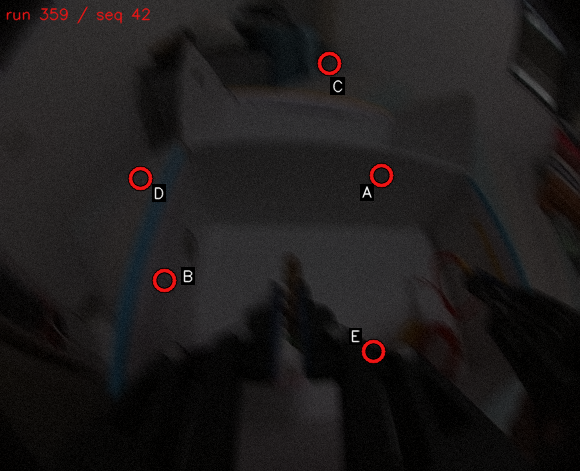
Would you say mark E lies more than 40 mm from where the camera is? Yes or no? yes
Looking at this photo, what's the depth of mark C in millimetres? 950
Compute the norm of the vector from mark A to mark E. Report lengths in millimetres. 198
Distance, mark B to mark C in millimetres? 1332
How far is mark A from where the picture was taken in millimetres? 217
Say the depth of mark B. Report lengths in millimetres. 139
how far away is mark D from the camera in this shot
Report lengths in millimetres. 337
